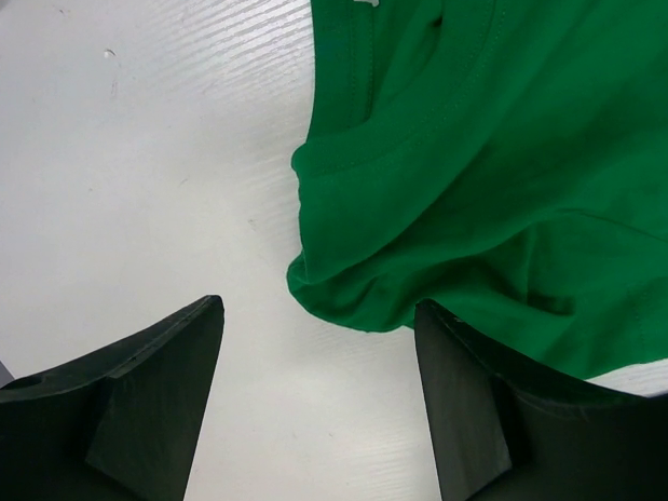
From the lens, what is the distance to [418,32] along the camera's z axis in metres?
0.178

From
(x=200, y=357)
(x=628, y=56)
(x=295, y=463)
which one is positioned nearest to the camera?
(x=200, y=357)

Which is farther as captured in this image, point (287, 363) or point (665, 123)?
point (287, 363)

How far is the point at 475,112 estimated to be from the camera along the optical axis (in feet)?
0.602

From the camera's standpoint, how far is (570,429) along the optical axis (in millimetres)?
51

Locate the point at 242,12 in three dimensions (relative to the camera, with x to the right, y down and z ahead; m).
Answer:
(-0.041, -0.107, 0.189)

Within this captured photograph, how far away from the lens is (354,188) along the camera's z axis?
7.88 inches

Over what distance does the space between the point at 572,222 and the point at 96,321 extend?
0.915 ft

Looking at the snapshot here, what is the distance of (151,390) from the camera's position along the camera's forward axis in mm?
92

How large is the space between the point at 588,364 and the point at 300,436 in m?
0.178

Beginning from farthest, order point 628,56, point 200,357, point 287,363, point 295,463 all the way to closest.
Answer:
point 295,463, point 287,363, point 628,56, point 200,357

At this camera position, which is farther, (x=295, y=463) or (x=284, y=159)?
(x=295, y=463)

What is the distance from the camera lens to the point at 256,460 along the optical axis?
29.2cm

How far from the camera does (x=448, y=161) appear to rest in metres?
0.192

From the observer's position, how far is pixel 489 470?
0.077 m

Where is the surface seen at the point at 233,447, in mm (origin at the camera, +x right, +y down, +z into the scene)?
(-70, 138, 290)

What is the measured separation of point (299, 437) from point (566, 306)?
18.3 centimetres

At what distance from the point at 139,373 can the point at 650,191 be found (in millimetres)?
213

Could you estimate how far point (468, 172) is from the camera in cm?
19.8

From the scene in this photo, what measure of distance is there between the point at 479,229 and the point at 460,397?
0.120m

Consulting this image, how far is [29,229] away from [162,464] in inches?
8.46

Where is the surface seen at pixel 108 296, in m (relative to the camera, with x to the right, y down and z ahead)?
(-0.139, 0.028, 0.257)

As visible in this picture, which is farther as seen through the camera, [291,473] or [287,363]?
[291,473]
